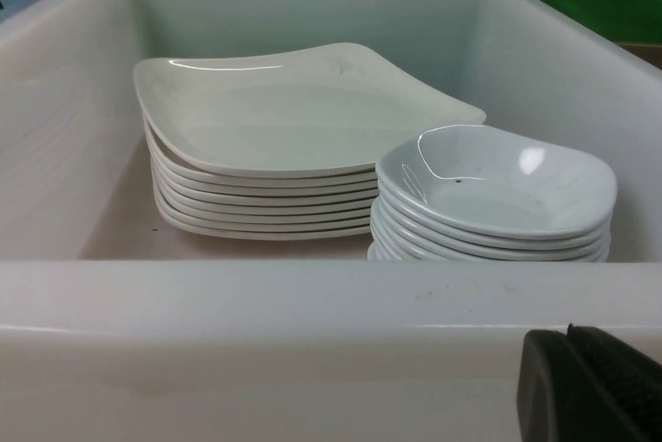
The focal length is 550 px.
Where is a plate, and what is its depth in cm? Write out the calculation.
Location: (299, 114)
Opposite edges: (150, 125), (456, 99)
Size in pixels = √((456 − 150)² + (125 − 99)²) = 307 px
Actual size ≈ 24.2 cm
Depth = focal length × actual size / size in pixels = 550 × 24.2 / 307 = 43.4 cm
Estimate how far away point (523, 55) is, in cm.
47.7
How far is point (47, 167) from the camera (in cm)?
34.3
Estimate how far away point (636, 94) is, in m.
0.331
